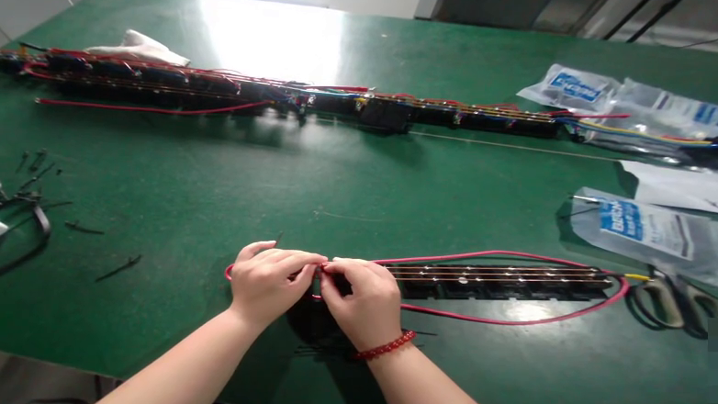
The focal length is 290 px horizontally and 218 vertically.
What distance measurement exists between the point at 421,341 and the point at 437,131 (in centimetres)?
49.8

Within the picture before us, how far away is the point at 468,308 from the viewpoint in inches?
14.78

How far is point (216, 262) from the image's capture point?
367 mm

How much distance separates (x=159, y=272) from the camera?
345 mm

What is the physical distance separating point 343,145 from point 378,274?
35.5 cm

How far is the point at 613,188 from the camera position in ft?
1.91

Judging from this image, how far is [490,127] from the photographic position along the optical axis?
0.66 meters

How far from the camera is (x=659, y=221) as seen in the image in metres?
0.50

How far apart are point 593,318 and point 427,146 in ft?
1.39

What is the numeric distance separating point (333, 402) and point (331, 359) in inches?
2.05

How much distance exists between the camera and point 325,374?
295 millimetres

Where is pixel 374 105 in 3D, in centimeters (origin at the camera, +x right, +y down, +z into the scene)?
(2.3, -23.4, 59.1)

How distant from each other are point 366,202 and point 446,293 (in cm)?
20.7

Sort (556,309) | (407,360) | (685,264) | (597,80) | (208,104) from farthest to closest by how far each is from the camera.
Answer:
1. (597,80)
2. (208,104)
3. (685,264)
4. (556,309)
5. (407,360)

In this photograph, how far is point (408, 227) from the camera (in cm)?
45.3

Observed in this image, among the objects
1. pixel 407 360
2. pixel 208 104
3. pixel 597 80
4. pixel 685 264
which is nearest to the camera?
pixel 407 360

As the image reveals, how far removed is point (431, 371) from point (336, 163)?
0.42 meters

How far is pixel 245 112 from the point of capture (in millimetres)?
601

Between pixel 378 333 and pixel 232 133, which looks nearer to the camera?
pixel 378 333

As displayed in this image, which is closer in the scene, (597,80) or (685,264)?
(685,264)

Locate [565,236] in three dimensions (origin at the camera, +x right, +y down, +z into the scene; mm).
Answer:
(301, 71, 490)

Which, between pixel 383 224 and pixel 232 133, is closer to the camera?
pixel 383 224

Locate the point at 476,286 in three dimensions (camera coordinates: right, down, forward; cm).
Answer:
(14.4, 14.2, 38.2)
